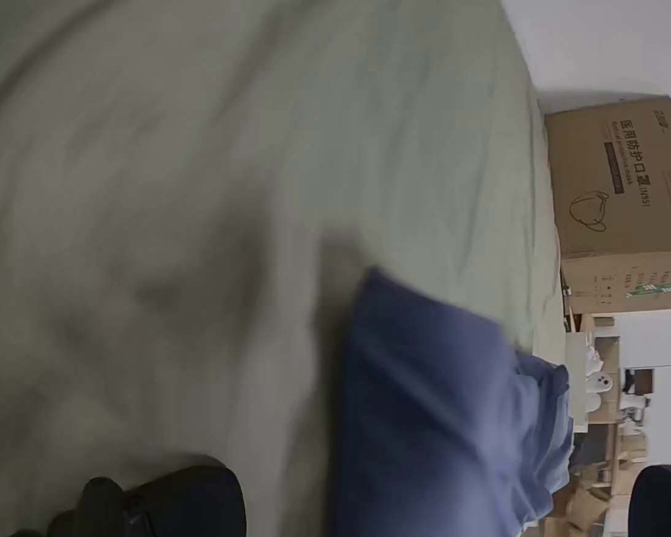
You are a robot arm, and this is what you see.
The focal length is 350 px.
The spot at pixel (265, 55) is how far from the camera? Close to 11.8 centimetres.
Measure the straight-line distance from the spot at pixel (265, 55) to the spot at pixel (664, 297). Around 136.3 centimetres.
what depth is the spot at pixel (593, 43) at About 70.1 centimetres from the camera.
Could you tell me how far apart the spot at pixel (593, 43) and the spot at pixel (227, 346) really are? I get 119.5 centimetres.
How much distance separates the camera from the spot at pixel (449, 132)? It's about 24.4 centimetres away.
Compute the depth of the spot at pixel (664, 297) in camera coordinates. Roughly 82.3 centimetres.
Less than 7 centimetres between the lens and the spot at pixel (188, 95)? nope
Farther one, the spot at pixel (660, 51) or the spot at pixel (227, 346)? It's the spot at pixel (660, 51).
